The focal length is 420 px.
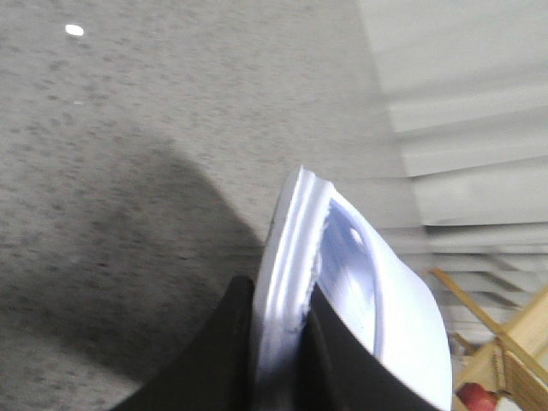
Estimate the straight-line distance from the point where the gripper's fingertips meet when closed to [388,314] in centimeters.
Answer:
3.6

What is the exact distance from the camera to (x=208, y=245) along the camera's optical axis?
228mm

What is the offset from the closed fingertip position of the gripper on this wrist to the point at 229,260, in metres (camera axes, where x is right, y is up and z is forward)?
(-0.026, -0.009, 0.129)

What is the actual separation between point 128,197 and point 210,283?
0.238 feet

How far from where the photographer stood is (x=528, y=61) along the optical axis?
57.5 centimetres

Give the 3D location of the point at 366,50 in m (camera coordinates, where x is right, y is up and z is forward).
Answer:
(0.122, 0.183, 0.563)

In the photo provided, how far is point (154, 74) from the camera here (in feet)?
0.66

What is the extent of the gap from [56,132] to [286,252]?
0.346 ft

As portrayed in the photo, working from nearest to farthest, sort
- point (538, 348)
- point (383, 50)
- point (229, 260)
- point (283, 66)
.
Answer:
point (229, 260) < point (283, 66) < point (383, 50) < point (538, 348)

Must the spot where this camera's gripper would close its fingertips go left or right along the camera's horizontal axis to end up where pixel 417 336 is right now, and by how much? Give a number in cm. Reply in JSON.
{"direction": "right", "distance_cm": 4.7}

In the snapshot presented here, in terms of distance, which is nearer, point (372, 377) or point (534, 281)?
point (372, 377)

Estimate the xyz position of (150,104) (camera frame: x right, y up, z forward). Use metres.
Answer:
(-0.058, 0.039, 0.196)

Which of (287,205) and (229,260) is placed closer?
(287,205)

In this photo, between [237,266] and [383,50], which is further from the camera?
[383,50]

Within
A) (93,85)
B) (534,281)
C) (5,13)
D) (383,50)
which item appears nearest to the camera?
(5,13)

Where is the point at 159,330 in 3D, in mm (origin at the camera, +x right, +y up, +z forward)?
(-52, -64, 192)

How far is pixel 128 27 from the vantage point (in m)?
0.19

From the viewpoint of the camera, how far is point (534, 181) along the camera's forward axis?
764mm

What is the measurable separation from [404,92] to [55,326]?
0.61 metres

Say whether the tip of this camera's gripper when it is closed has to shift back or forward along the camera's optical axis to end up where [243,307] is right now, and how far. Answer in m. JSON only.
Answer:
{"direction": "back", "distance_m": 0.023}

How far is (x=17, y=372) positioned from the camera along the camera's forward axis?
0.14 metres

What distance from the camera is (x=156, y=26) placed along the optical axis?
20.3 centimetres

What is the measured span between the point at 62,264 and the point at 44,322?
0.02 metres

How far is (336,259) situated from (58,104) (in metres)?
0.12

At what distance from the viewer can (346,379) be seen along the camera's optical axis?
70mm

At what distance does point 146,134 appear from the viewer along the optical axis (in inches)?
7.59

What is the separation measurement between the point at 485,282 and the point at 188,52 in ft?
3.77
